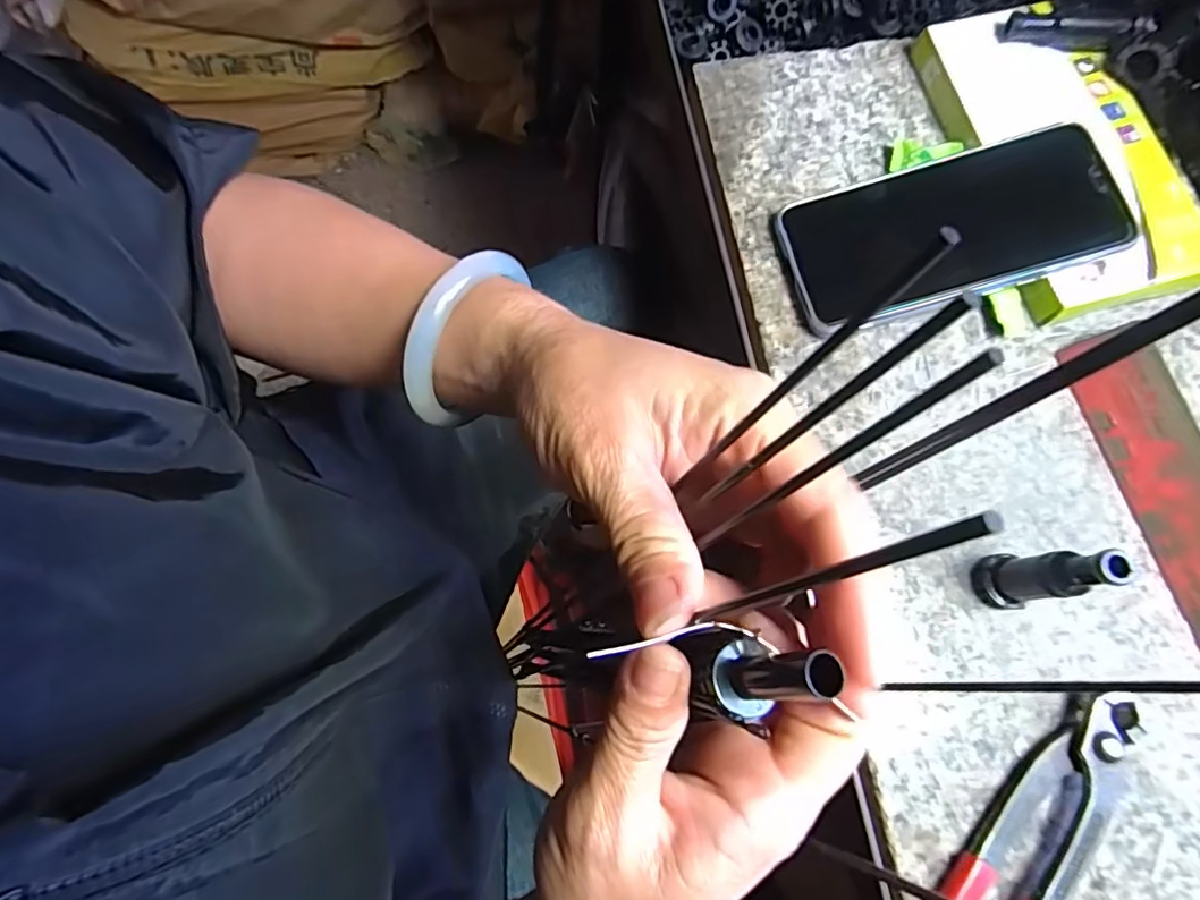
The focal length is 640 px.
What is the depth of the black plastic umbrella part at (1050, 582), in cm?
26.5
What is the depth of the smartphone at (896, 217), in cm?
32.0
